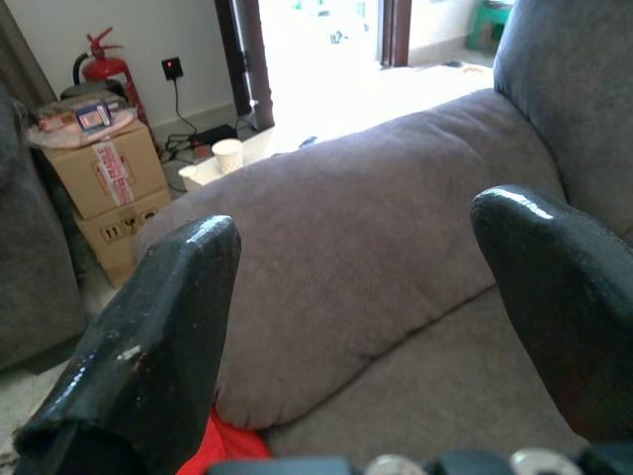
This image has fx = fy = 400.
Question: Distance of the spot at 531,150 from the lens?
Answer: Approximately 0.533m

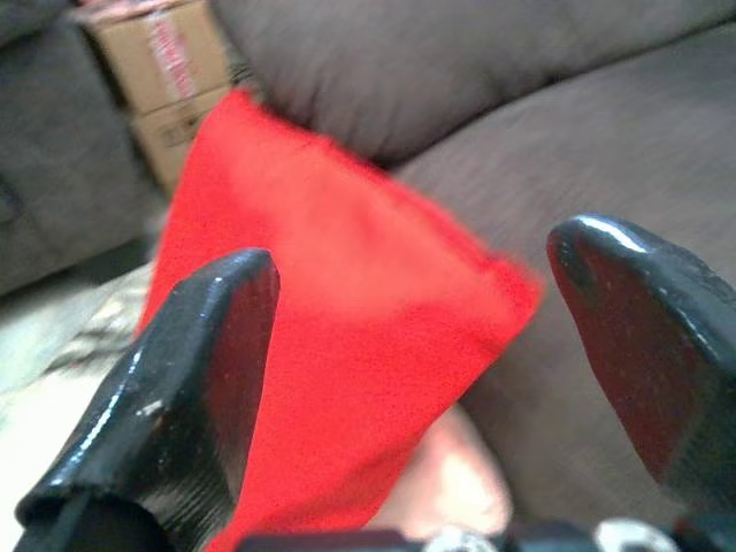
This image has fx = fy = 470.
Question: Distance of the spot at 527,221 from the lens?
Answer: Approximately 0.278m

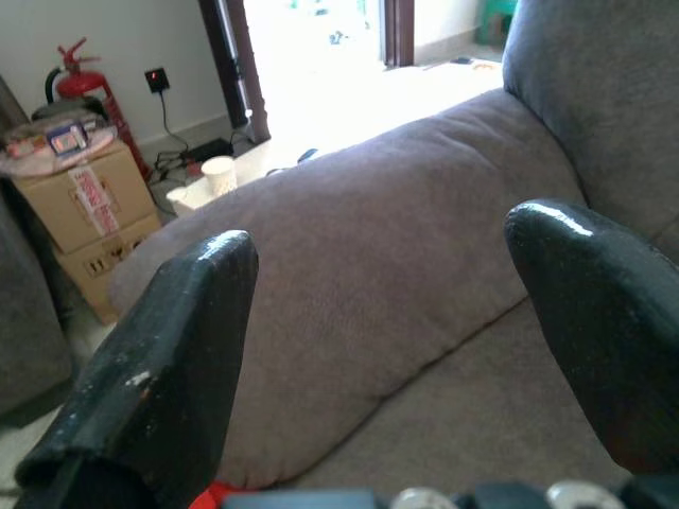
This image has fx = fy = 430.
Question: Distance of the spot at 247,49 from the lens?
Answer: Approximately 0.955m

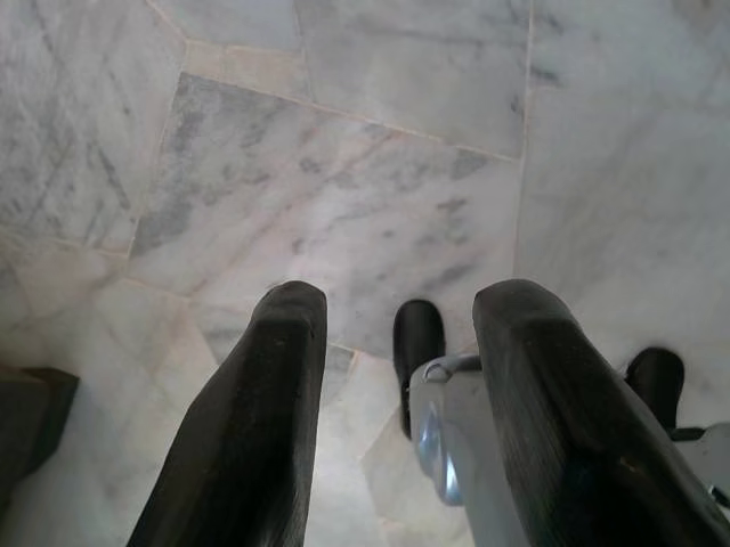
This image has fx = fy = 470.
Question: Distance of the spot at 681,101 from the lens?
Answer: Approximately 0.615m

